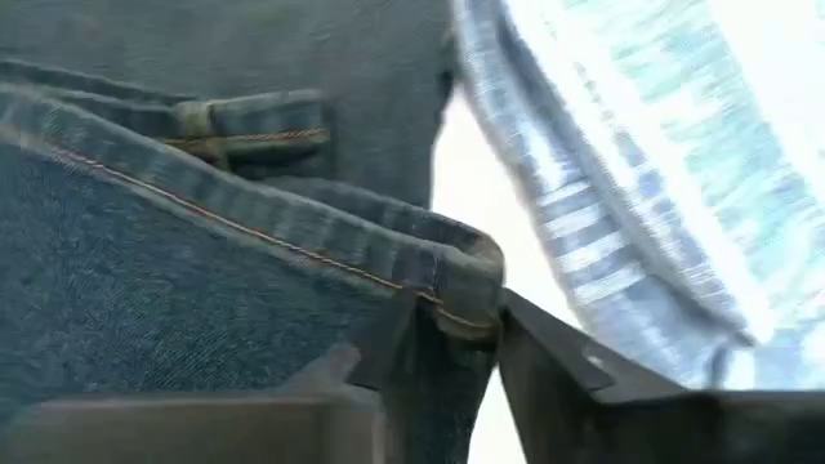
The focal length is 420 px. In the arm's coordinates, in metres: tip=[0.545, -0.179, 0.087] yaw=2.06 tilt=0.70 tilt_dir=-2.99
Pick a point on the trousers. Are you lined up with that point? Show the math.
Trousers: pixel (450, 303)
Where the gripper would land if lowered vertically: (454, 309)
Error right in the image ≈ -0.006 m
Error up in the image ≈ 0.000 m
Image right, in the arm's axes = (cos(yaw), sin(yaw)) = (cos(2.06), sin(2.06)) = (-0.470, 0.883)
Image up, in the arm's axes = (-sin(yaw), cos(yaw)) = (-0.883, -0.470)
Move = error right · image right + error up · image up = -0.006 · (-0.470, 0.883) + 0.000 · (-0.883, -0.470) = (0.003, -0.005) m
Goal = tip + move = (0.545, -0.179) + (0.003, -0.005) = (0.548, -0.184) m
Length of the move = √(0.003² + (-0.005)²) = 0.006 m
Lined up (within 0.02 m)? 0.006 < 0.02, so yes
